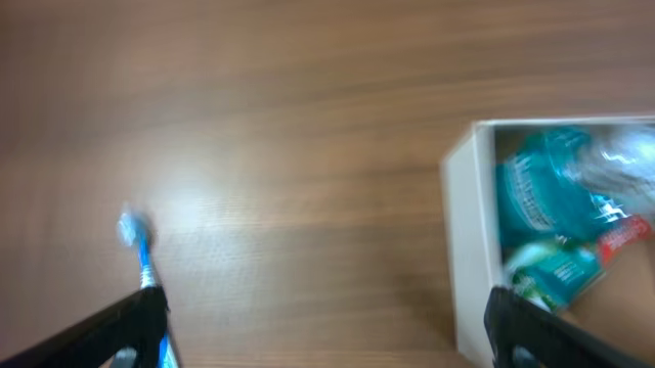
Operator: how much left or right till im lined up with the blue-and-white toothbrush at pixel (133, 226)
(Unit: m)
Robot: Left: 0.208 m
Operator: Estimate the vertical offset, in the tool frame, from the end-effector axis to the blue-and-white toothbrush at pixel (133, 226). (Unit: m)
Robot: Down: 0.124 m
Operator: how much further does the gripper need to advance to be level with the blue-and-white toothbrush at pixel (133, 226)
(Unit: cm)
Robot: About 22.7 cm
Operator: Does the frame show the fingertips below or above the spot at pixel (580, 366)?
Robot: Above
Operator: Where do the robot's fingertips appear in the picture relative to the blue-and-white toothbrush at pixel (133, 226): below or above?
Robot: Below
